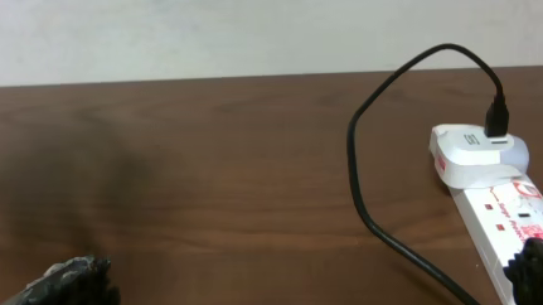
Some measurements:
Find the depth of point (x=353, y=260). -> 30.5 cm
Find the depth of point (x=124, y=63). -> 62.5 cm
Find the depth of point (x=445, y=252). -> 30.0 cm
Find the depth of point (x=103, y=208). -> 38.7 cm
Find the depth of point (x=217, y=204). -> 37.5 cm
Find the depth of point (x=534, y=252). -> 8.2 cm
